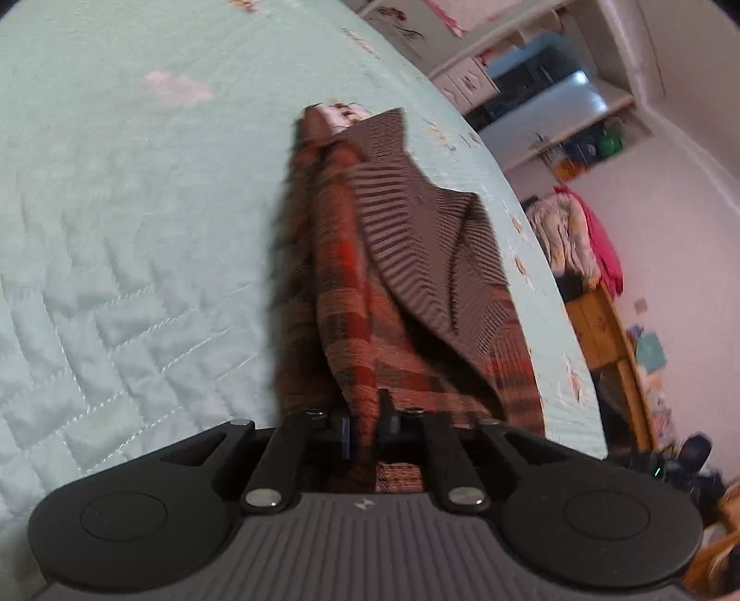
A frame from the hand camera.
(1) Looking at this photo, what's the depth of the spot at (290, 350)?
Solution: 16.4 cm
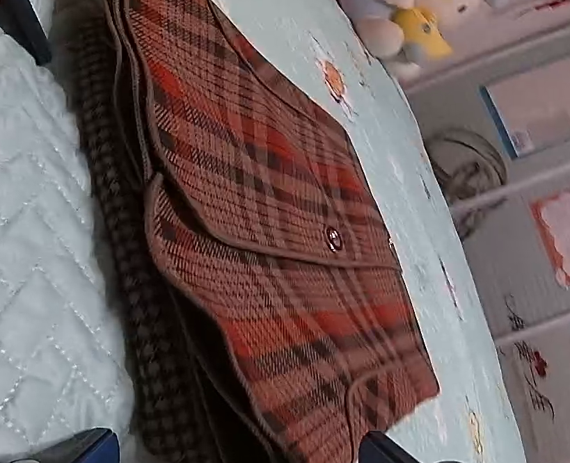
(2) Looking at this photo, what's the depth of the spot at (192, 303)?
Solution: 15.7 cm
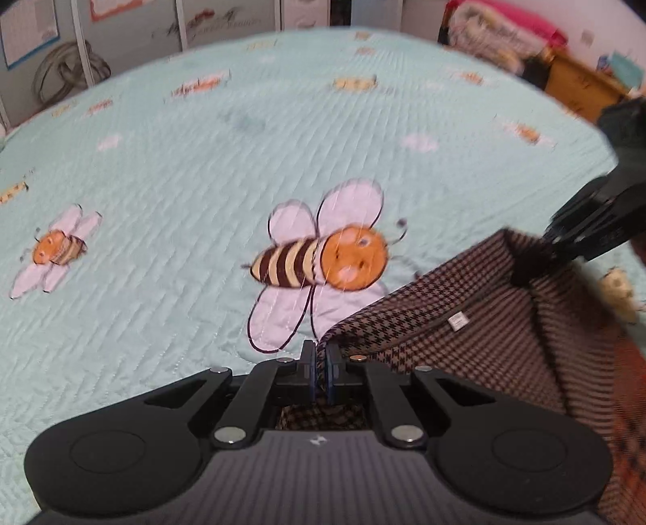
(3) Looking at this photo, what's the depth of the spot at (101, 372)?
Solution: 17.1 cm
